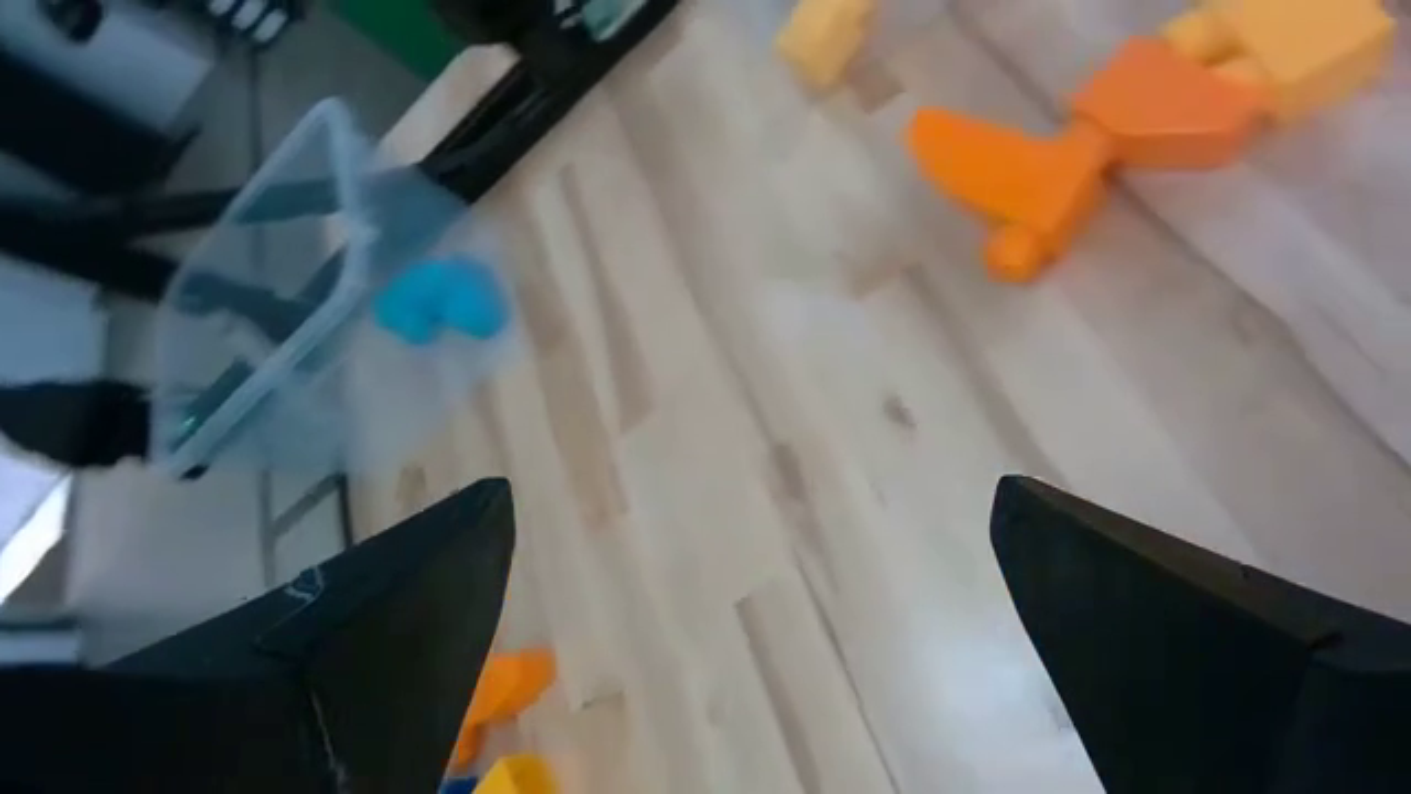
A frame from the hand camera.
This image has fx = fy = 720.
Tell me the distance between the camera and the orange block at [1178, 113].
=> 0.292 meters
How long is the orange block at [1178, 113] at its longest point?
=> 0.067 meters
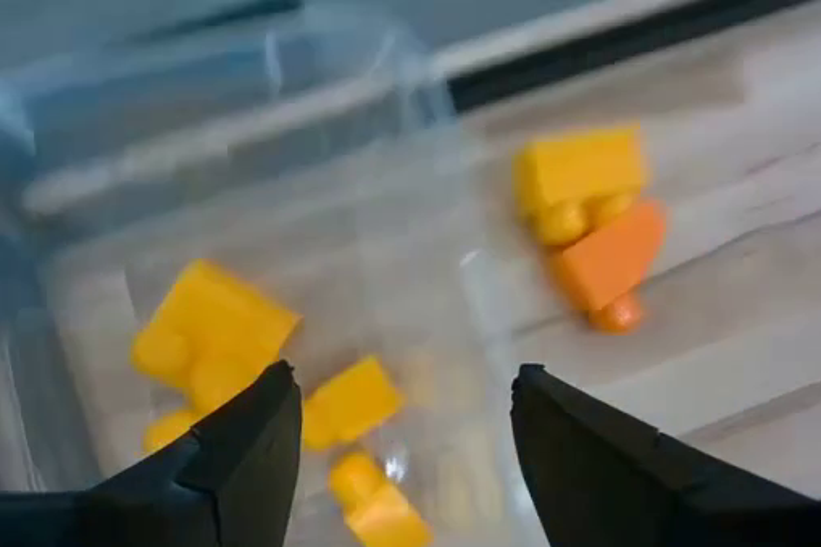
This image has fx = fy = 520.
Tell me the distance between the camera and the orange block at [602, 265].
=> 0.287 meters
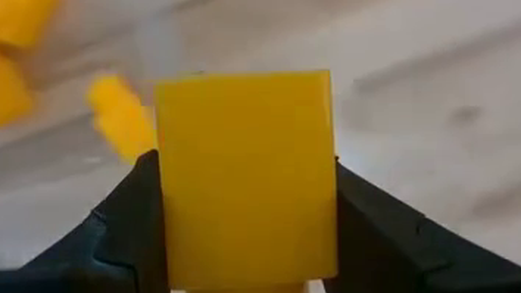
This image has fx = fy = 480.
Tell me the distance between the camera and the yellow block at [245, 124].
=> 0.086 meters
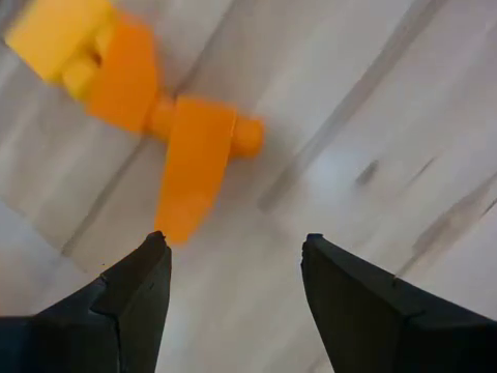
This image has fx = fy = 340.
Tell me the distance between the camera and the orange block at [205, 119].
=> 0.205 meters
